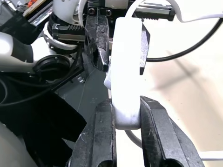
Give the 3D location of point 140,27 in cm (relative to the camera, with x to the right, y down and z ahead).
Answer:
(1.6, -3.1, 10.4)

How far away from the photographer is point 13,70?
296 mm

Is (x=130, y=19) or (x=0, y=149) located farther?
(x=0, y=149)

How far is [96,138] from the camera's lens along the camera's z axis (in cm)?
6.5

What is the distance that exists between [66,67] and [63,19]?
88mm

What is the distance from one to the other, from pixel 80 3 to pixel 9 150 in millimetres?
228

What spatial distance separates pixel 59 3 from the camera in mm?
251

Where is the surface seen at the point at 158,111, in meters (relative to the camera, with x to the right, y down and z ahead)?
(0.020, 0.012, 0.077)

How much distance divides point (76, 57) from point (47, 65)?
51 mm

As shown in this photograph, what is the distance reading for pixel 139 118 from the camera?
3.40 inches

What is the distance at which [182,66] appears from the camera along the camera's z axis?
11.21 inches

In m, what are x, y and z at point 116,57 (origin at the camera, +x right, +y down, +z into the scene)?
(0.003, -0.013, 0.094)

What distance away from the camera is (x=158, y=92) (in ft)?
0.93

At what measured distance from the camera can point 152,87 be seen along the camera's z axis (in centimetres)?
29.6

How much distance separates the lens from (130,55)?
94 millimetres

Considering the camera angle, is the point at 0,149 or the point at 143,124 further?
the point at 0,149

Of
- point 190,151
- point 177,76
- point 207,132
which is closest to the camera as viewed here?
point 190,151

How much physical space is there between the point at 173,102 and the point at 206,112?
4.6 centimetres

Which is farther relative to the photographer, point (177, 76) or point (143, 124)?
point (177, 76)

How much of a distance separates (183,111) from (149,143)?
18.8cm

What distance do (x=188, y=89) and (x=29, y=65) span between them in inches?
9.85

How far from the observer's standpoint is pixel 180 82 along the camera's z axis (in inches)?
10.63

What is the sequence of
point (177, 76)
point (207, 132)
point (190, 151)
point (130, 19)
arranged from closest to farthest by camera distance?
point (190, 151)
point (130, 19)
point (207, 132)
point (177, 76)
